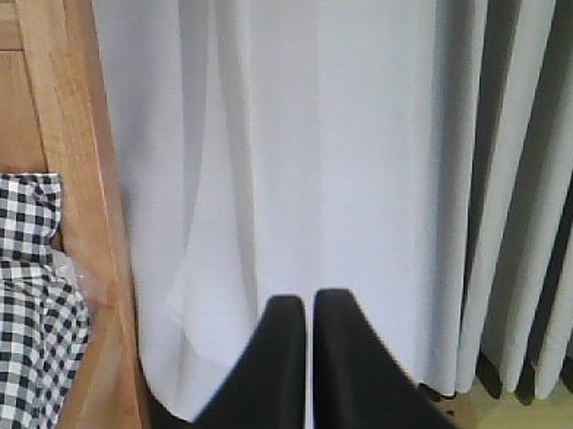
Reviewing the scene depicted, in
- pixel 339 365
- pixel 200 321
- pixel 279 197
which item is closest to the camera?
pixel 339 365

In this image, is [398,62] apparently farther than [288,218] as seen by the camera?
No

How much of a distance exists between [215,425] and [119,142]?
88.2 cm

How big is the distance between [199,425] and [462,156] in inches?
39.36

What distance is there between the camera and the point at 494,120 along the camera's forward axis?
1038mm

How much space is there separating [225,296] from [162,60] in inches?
12.93

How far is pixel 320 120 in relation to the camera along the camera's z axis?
916 mm

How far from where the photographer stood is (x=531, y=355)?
1305mm

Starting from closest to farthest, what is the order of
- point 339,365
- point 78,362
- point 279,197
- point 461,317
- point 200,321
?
point 339,365
point 78,362
point 279,197
point 200,321
point 461,317

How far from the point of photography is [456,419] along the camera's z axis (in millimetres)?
1317

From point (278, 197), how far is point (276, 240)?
5.9cm

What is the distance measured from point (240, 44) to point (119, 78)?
0.18m

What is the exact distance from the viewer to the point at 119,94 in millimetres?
909

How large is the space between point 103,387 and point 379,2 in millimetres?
567

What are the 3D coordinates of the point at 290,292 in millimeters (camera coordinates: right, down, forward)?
(6, 105, 986)

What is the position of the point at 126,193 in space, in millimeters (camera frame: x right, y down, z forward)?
(-208, -28, 952)

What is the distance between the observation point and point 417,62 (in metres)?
0.87

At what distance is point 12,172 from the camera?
854mm

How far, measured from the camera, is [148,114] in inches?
36.56

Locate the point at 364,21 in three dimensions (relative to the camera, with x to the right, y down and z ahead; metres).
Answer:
(0.094, -0.233, 0.856)

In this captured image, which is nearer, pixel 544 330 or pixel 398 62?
pixel 398 62

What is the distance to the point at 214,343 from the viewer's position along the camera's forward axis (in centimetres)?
102.0

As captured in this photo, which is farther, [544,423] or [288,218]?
[544,423]
